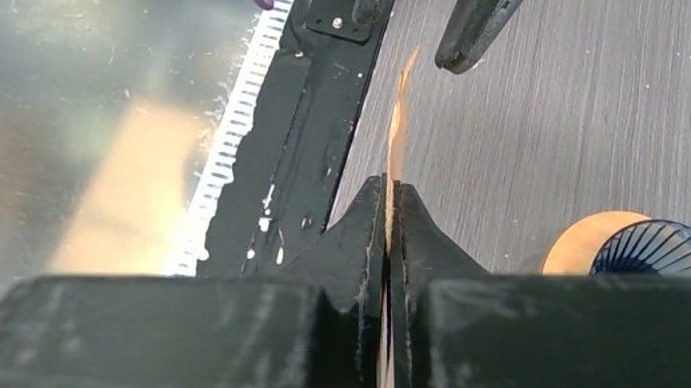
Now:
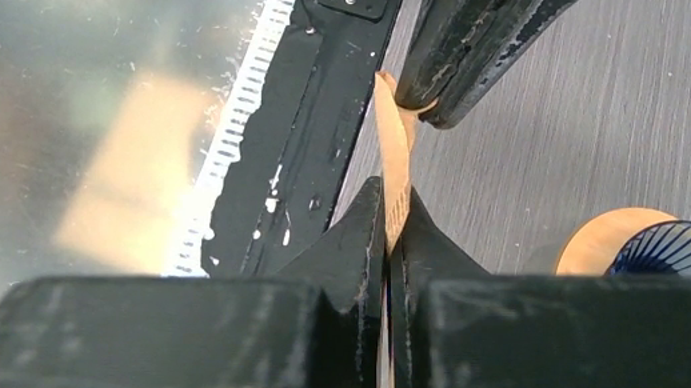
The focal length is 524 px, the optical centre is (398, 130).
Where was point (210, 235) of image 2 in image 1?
[204, 256]
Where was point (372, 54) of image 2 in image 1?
[360, 74]
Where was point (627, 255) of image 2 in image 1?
[607, 255]
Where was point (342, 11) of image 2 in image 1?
[329, 35]
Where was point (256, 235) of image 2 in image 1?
[250, 254]
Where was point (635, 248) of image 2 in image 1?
[615, 249]
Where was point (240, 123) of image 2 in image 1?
[233, 145]
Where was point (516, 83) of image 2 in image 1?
[500, 99]
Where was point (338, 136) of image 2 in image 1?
[328, 155]
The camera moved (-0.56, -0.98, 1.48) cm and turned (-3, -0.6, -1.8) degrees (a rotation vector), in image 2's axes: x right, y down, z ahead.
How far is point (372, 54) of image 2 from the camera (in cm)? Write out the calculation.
Same point in image 1: (360, 74)
Lens distortion: small
Corrected for the turn = (360, 74) rotated by (3, 0.6, 1.8) degrees = (367, 45)
Parallax in y = 45 − 54 = -9 px, too small to triangulate
Estimated depth ≈ 52.6 cm
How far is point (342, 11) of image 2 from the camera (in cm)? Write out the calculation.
Same point in image 1: (329, 35)
Lens distortion: small
Corrected for the turn = (329, 35) rotated by (3, 0.6, 1.8) degrees = (337, 4)
Parallax in y = 4 − 11 = -7 px, too small to triangulate
Estimated depth ≈ 53.1 cm
